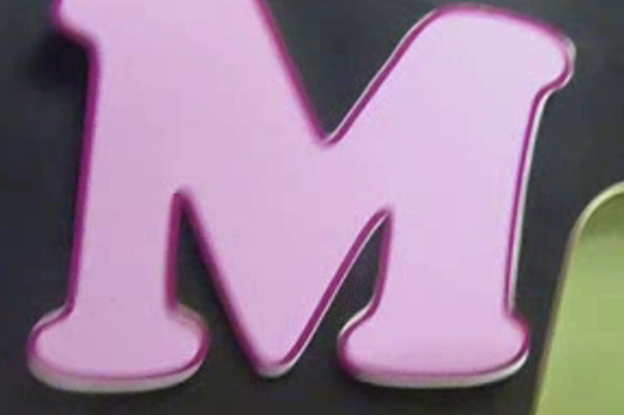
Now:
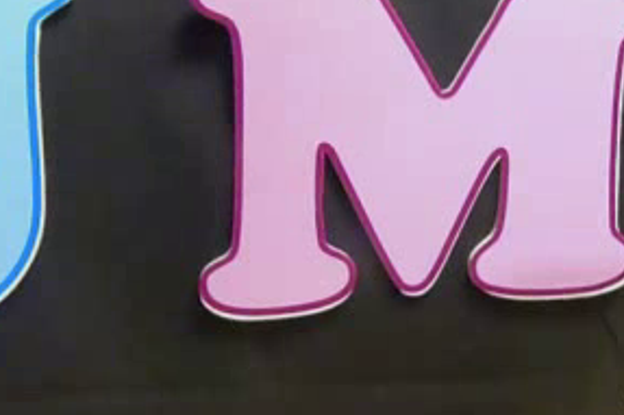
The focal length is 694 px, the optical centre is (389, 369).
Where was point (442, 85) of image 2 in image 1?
[325, 130]
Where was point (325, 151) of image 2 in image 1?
[182, 197]
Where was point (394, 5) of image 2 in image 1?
[281, 34]
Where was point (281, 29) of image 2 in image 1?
[149, 52]
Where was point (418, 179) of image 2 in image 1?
[288, 236]
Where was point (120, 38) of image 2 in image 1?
out of view
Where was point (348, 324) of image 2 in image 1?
[198, 400]
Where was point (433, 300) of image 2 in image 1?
[295, 380]
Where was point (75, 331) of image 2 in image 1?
out of view
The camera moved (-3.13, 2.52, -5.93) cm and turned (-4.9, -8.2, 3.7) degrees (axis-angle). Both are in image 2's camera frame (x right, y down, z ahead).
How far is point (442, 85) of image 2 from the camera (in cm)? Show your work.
Same point in image 1: (325, 130)
Lens distortion: too large to triangulate
Depth by eye ≈ 45.0 cm
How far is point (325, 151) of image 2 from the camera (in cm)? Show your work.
Same point in image 1: (182, 197)
Lens distortion: too large to triangulate
Depth by eye ≈ 45.3 cm
